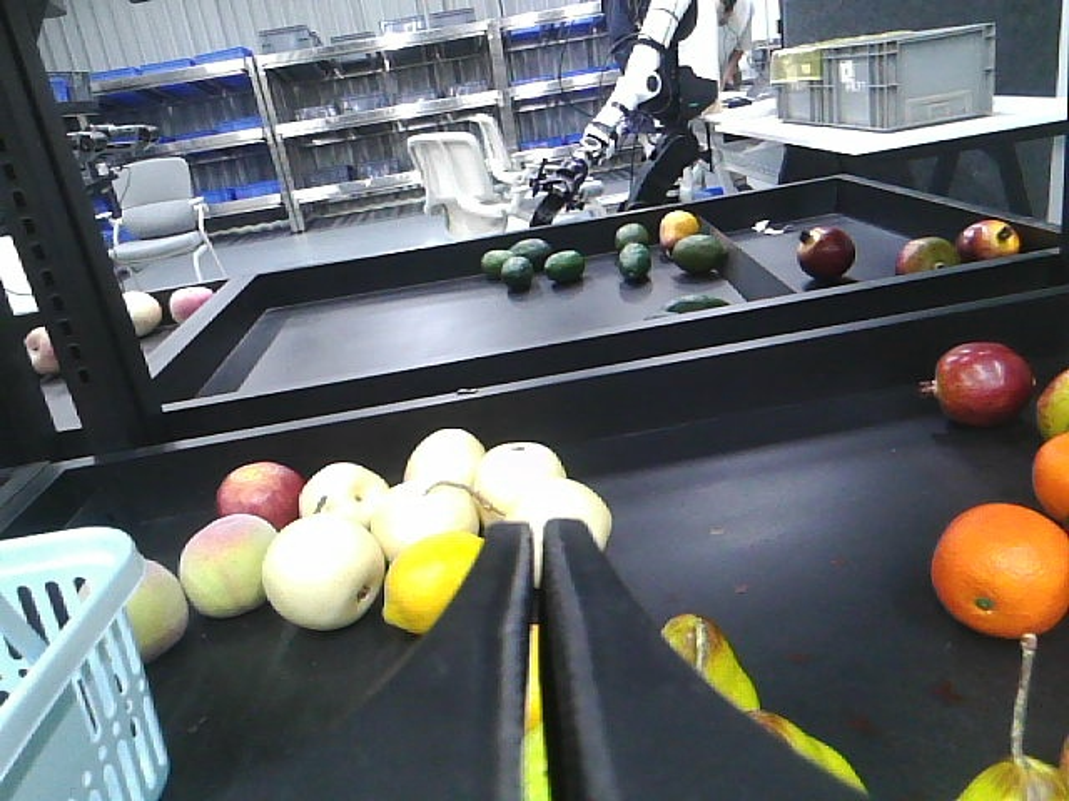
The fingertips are 0.306 metres off the tabletop.
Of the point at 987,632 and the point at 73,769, the point at 73,769 is higher.
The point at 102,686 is 0.108 metres above the tabletop.
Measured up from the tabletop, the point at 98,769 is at 0.079 metres.
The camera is 0.377 metres above the tabletop.
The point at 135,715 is 0.072 metres above the tabletop.
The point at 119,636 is 0.120 metres above the tabletop.
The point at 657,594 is 0.000 metres above the tabletop.
